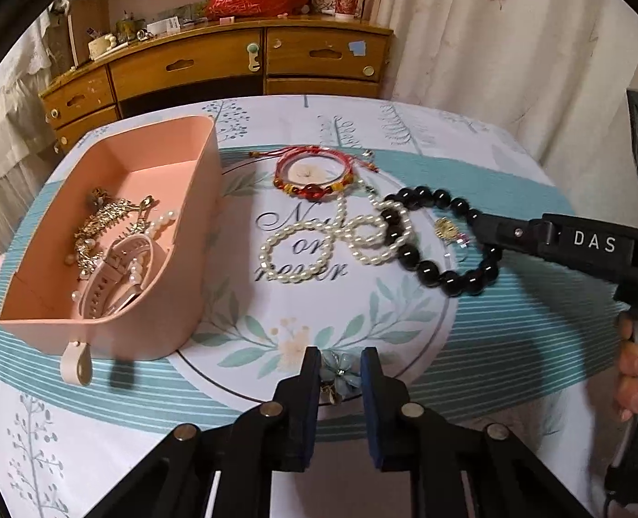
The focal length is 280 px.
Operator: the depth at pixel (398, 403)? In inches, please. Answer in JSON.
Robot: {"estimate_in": 3.0}
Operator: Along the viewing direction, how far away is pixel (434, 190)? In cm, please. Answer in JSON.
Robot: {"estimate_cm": 21.9}
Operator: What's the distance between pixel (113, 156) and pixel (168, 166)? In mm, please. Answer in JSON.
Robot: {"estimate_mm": 59}
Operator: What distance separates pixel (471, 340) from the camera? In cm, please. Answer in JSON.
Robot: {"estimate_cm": 14.2}
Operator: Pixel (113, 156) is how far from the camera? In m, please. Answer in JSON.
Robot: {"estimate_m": 0.196}
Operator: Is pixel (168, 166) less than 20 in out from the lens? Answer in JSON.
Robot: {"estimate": true}
